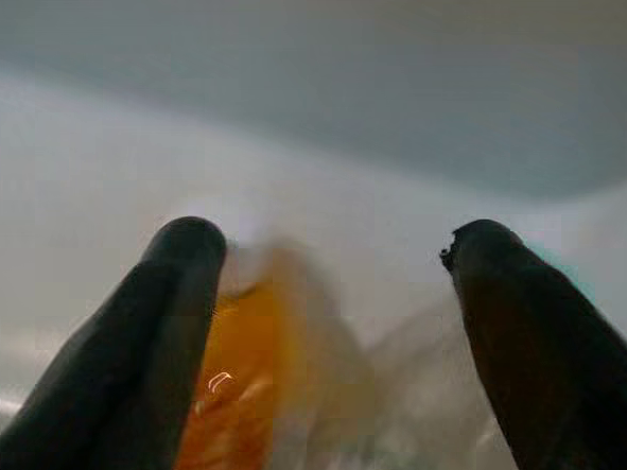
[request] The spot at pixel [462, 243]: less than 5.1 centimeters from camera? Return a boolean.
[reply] False
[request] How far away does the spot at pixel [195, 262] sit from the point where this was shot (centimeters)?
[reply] Roughly 7.8 centimeters
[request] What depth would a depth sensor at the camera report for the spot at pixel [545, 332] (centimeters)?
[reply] Roughly 6.5 centimeters
